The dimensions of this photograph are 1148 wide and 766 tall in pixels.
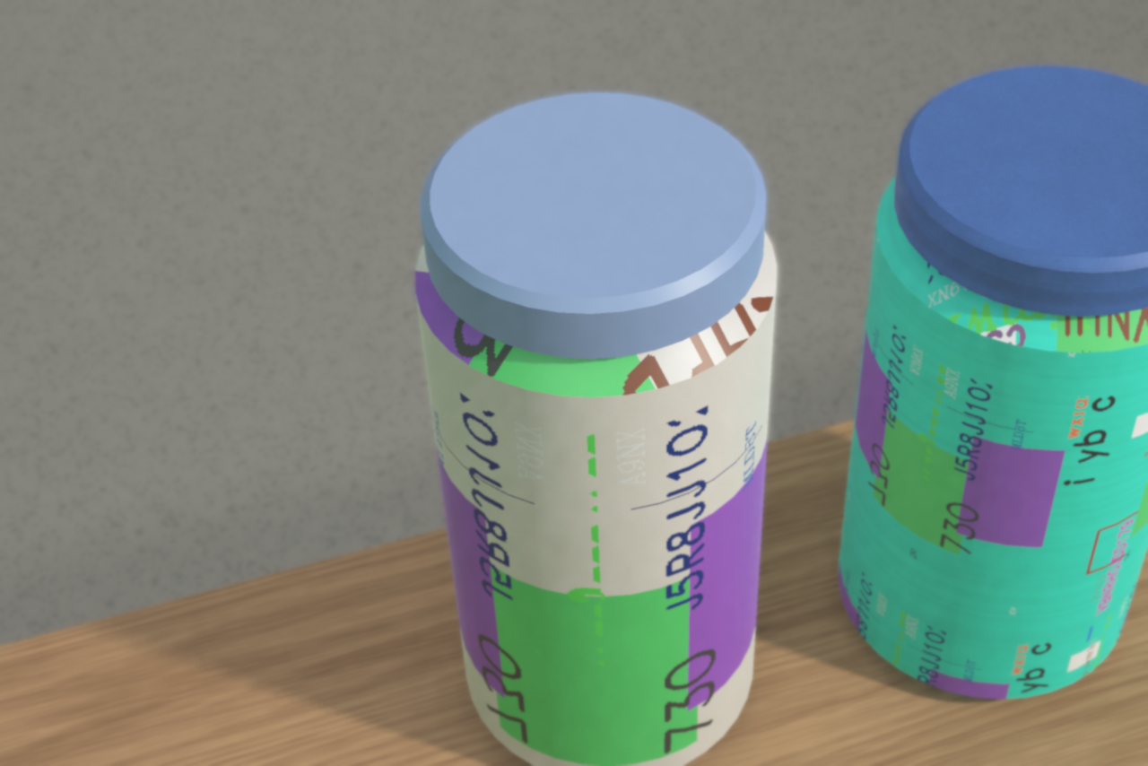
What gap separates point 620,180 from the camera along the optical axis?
1.086ft

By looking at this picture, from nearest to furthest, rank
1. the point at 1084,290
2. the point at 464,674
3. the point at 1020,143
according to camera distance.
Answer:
the point at 1084,290
the point at 1020,143
the point at 464,674

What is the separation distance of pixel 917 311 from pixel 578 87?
6.068 ft

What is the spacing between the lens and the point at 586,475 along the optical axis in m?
0.334

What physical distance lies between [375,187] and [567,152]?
5.675ft

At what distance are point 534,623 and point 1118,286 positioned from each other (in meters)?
0.137

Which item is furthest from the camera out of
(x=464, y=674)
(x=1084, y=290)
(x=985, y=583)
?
(x=464, y=674)

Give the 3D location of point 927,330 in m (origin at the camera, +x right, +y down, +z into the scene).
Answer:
(0.072, -0.011, 0.355)

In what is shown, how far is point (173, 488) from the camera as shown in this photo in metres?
1.719

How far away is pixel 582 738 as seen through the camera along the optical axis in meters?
0.397

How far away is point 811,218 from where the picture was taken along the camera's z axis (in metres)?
1.976

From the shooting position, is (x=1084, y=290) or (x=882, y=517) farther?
(x=882, y=517)

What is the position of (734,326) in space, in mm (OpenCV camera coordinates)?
(30, -10, 327)

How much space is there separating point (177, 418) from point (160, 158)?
444mm

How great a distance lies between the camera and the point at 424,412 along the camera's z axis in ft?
5.843

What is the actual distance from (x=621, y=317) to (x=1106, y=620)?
169 millimetres

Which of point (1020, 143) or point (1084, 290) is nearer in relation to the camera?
point (1084, 290)

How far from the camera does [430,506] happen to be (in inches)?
66.56

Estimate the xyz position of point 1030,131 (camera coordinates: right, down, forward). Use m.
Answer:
(0.093, -0.051, 0.358)

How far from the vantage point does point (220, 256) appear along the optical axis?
1965 mm

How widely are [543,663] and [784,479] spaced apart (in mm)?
125

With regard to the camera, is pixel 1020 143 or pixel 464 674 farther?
pixel 464 674

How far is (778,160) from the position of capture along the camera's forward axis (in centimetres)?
205.3
